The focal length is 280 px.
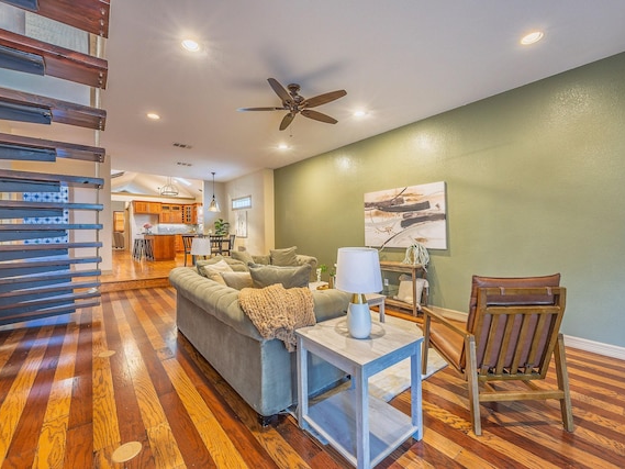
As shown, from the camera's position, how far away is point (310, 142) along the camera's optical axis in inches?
195

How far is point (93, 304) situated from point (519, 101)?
225 inches

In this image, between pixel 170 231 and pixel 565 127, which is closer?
pixel 565 127

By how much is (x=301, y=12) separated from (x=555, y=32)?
6.82ft

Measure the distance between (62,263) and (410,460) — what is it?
3.56m

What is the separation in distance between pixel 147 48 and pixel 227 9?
901 millimetres

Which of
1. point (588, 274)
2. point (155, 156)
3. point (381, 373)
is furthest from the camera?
point (155, 156)

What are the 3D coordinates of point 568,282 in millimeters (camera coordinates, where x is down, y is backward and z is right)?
(492, -2916, 2602)

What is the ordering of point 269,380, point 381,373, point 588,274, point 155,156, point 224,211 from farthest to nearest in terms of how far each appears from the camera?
1. point 224,211
2. point 155,156
3. point 588,274
4. point 381,373
5. point 269,380

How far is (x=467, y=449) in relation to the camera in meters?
1.55

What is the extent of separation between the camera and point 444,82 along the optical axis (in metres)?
3.05

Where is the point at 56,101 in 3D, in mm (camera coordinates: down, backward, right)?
(-850, -1700, -1639)

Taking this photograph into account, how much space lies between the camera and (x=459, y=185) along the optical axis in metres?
3.65

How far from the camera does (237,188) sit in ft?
26.6

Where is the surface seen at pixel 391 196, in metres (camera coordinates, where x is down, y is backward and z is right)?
(-0.60, -4.34, 1.22)

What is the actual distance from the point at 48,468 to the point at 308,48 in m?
3.30

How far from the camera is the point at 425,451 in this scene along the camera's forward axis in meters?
1.53

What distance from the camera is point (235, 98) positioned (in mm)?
3256

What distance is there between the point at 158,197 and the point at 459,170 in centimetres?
1152

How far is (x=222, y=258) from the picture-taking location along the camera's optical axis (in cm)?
376

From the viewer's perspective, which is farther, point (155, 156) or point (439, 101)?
point (155, 156)

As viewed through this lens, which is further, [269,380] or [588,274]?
[588,274]

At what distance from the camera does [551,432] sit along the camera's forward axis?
169cm
